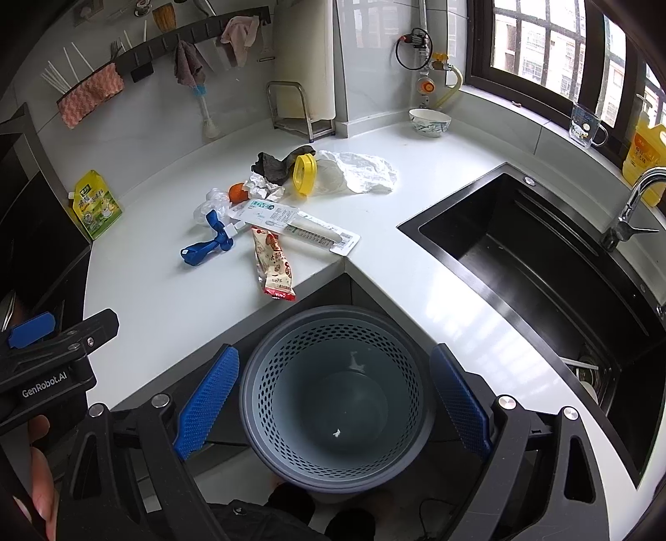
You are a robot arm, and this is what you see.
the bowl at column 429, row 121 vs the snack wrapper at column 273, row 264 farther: bowl
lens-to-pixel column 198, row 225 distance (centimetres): 42.7
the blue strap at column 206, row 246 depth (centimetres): 35.4
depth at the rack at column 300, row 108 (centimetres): 53.5
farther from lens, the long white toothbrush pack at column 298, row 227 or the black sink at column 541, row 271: black sink
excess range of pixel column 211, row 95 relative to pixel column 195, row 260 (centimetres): 15.2
